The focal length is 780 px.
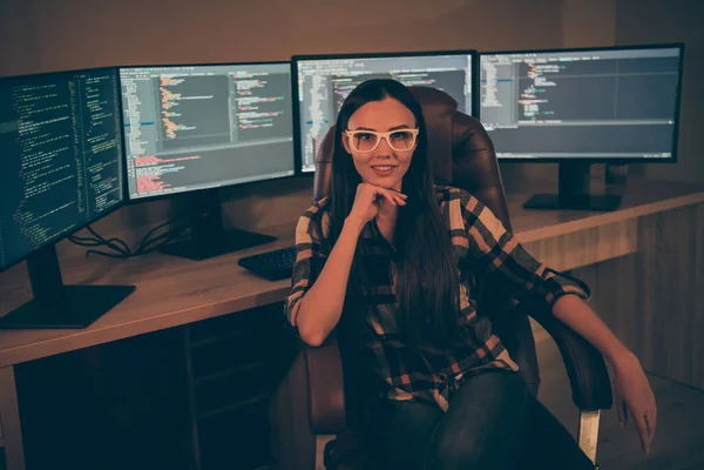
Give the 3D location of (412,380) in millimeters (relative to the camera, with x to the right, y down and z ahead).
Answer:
(117, 281, 1522)

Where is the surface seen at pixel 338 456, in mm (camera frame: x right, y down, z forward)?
(-24, 394, 1396)

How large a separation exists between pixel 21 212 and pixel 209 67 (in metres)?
0.74

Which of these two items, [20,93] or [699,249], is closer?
[20,93]

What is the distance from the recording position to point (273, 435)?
2.29m

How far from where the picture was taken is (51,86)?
152cm

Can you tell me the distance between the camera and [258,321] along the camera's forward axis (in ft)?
7.25

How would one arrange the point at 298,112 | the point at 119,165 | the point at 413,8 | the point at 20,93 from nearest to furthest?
the point at 20,93 < the point at 119,165 < the point at 298,112 < the point at 413,8

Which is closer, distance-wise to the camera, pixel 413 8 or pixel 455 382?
pixel 455 382

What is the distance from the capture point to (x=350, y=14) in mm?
2518

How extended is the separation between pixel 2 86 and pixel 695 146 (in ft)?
8.13

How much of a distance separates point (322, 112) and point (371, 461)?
117 centimetres

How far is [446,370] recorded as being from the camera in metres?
1.55

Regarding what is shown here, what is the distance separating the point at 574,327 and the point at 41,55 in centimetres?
144

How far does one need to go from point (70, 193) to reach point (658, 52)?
174 centimetres

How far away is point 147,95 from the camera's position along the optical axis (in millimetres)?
1943

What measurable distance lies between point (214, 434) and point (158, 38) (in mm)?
1108

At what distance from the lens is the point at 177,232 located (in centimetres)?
221

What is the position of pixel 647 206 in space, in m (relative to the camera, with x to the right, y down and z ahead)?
(0.91, -0.09, 2.41)

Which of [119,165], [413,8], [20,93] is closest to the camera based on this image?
[20,93]

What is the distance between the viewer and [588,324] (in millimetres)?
1512

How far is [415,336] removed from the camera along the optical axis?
1547 millimetres

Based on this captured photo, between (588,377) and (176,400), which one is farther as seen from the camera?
(176,400)
